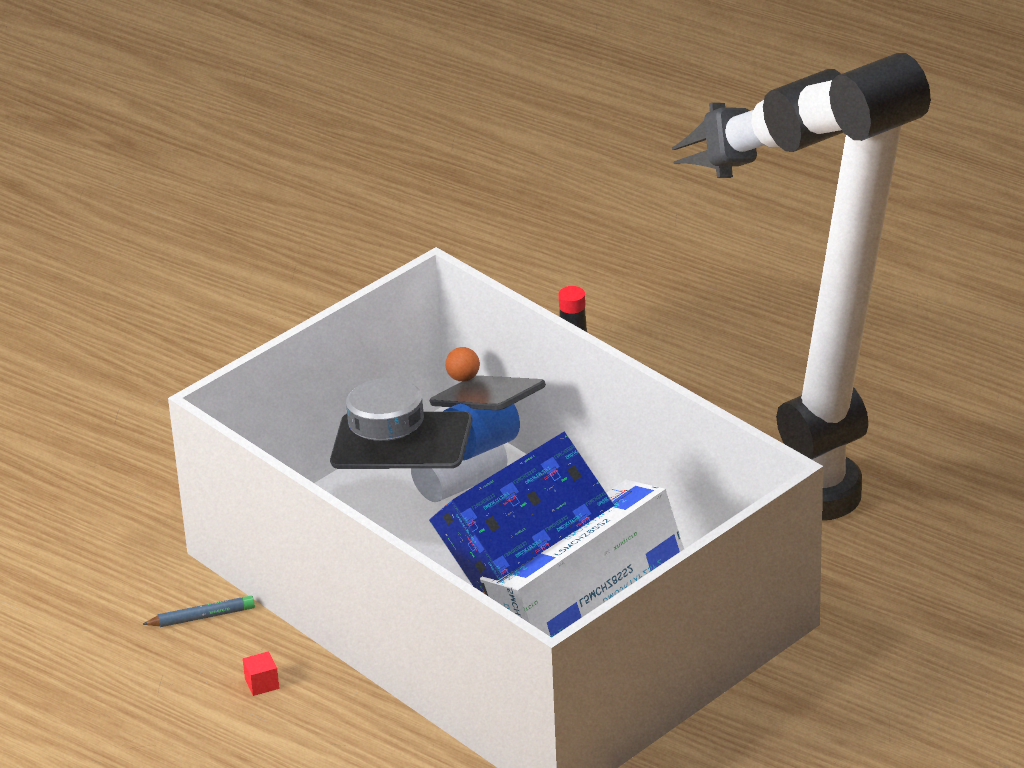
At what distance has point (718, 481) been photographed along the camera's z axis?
11.980 feet

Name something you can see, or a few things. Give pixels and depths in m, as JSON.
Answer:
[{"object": "cube", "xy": [260, 673], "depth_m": 3.579}, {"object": "marker", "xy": [202, 611], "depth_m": 3.689}]

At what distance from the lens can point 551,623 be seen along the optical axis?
11.397 feet

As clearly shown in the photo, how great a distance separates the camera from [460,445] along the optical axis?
370.8cm

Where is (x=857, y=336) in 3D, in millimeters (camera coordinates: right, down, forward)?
(376, -52, 3642)

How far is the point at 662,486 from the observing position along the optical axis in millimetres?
3735

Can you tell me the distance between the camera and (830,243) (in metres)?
3.560

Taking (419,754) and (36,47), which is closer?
(419,754)

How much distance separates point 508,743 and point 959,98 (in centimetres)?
143.2

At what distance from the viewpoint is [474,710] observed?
136.64 inches

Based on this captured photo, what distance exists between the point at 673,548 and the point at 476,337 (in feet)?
1.444

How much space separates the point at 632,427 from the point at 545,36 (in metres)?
1.094

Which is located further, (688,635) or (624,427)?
(624,427)

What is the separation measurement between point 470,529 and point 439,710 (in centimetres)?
20.5

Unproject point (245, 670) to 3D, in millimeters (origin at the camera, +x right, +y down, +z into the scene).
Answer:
(-287, 308, 3598)

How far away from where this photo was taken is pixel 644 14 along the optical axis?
4716 millimetres

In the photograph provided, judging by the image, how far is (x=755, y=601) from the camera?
139.23 inches

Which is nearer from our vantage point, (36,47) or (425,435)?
(425,435)
